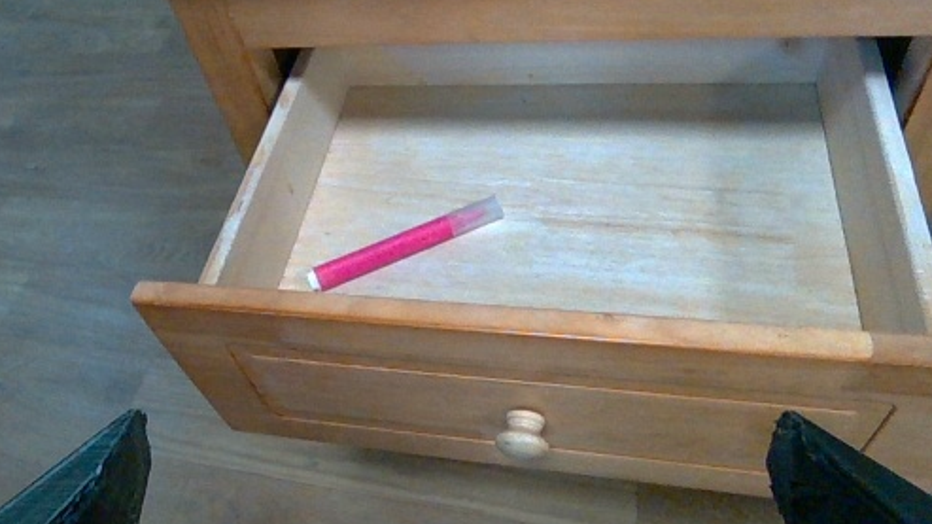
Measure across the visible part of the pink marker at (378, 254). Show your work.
Physical size ≈ 13.0 cm
Edges: (309, 283), (500, 206)
Size in the image = √((500 − 309)² + (283 − 206)²) = 206 px
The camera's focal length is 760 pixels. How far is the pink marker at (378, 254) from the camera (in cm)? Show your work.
Distance = focal length × physical size / size in the image = 760 × 13.0 / 206 = 48.0 cm
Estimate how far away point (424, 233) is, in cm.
47.5
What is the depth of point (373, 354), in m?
0.347
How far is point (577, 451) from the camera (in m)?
0.383
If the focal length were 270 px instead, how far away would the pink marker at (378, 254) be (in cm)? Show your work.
Distance = focal length × physical size / size in the image = 270 × 13.0 / 206 = 17.0 cm
